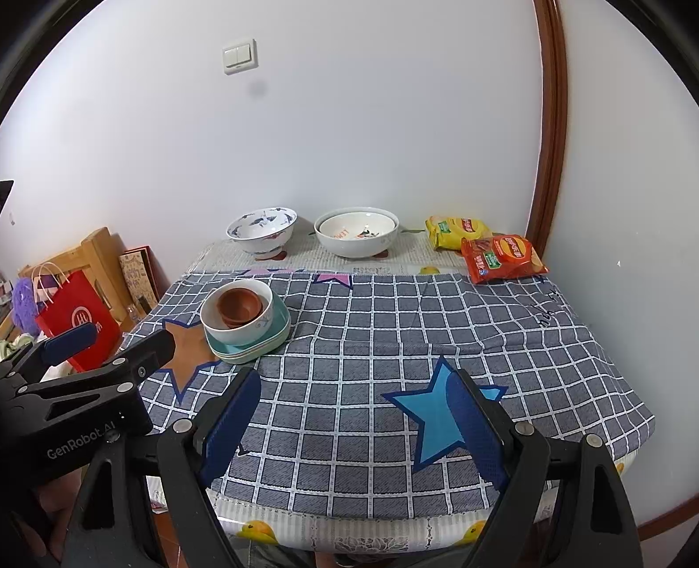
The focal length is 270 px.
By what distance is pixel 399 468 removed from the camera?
250mm

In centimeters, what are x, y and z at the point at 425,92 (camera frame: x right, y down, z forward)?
(18.2, -47.2, 52.5)

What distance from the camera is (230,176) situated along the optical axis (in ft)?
2.171

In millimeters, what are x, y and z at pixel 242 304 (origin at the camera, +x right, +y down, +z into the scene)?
(-174, 31, 418)

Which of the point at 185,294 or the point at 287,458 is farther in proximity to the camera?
the point at 185,294

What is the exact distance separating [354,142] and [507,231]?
513 millimetres

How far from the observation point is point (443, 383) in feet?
1.118

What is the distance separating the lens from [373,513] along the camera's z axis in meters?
0.208

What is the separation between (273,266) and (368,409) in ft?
1.342

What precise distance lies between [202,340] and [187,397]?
11.4 centimetres

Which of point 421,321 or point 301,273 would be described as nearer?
point 421,321

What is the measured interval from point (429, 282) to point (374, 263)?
132 millimetres

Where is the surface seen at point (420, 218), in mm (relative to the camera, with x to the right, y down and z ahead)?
(194, -182, 717)

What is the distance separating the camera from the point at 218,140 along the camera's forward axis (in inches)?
23.65

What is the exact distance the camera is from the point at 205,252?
2.309ft

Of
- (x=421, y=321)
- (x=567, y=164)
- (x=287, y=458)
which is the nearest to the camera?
(x=287, y=458)

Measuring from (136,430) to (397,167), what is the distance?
2.311 ft

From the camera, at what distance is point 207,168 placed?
2.115ft

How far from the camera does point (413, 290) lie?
0.505m

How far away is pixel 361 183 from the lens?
67.2 cm

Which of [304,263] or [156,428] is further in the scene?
[304,263]

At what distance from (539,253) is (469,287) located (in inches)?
16.23

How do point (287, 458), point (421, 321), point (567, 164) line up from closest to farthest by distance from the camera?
point (287, 458), point (421, 321), point (567, 164)
